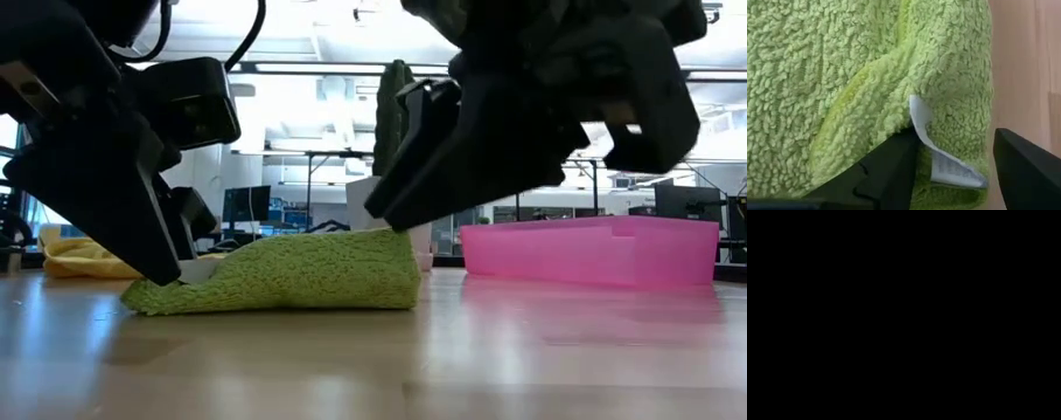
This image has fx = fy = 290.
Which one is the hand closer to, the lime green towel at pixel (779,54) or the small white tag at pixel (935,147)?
Closer one's the small white tag.
